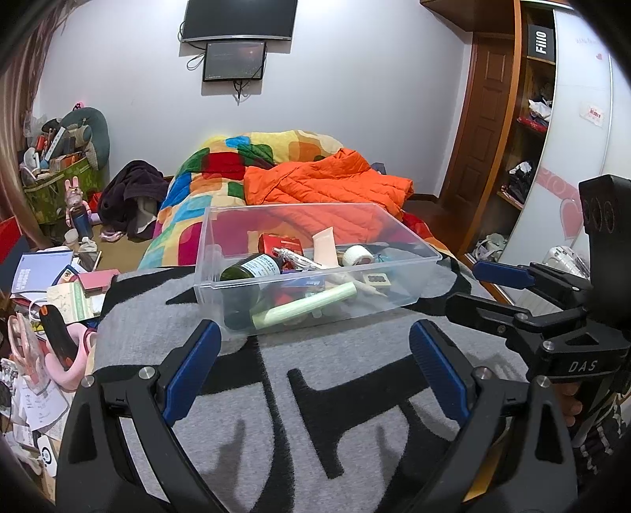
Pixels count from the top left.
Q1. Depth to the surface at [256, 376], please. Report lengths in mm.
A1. about 186mm

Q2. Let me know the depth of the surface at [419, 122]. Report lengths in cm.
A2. about 184.1cm

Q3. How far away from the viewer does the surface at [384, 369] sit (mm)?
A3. about 203mm

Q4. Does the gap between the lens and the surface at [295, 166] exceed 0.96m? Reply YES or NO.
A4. NO

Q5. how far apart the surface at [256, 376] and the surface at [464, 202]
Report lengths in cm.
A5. about 244.4cm

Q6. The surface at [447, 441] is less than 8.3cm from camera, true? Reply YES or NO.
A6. NO

